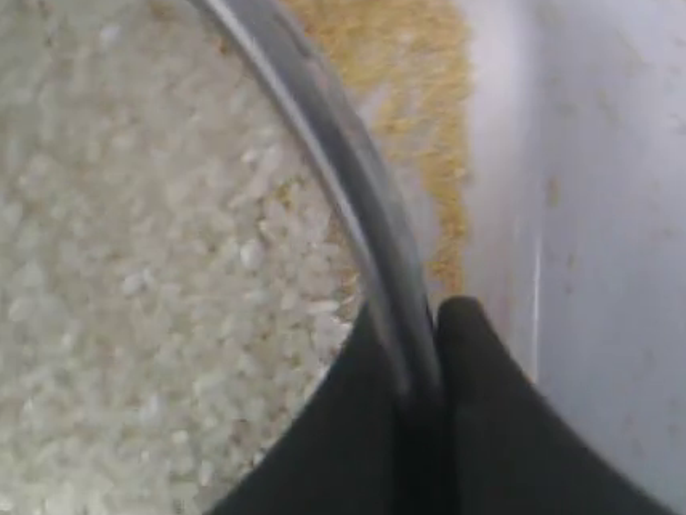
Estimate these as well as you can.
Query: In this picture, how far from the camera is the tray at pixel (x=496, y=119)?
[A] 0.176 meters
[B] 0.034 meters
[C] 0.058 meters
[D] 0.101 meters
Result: [A]
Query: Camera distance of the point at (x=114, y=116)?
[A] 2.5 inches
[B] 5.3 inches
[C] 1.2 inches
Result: [B]
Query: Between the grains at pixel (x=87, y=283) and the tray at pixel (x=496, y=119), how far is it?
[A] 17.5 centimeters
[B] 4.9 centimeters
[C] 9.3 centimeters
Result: [C]
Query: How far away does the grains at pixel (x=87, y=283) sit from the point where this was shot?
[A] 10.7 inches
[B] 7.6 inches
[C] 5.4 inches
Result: [C]
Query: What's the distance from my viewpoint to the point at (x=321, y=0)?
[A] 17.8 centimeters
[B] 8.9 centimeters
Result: [A]
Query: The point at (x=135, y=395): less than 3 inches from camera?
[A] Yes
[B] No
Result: [B]
